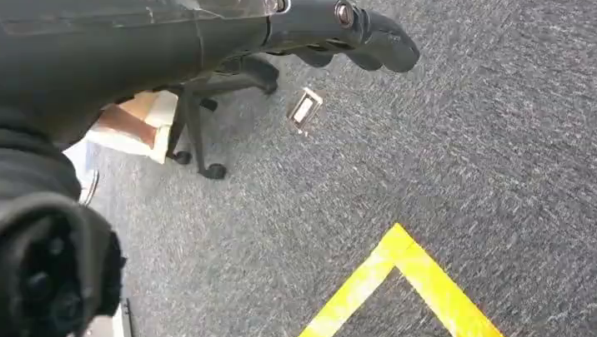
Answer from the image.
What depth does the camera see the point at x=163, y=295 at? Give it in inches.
roughly 45.7 in
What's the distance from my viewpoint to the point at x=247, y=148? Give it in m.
roughly 1.048 m
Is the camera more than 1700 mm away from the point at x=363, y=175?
no
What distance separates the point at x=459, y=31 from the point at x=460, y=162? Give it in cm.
roughly 26.7 cm
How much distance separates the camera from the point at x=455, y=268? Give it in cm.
roughly 53.5 cm
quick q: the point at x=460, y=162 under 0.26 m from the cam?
no
